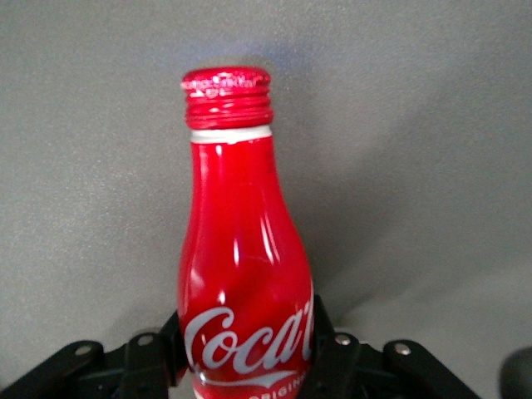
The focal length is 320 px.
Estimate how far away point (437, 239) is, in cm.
13.8
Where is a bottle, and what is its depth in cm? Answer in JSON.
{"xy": [246, 323], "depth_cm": 10.4}
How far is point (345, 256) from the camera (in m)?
0.141
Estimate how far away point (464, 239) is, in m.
0.138
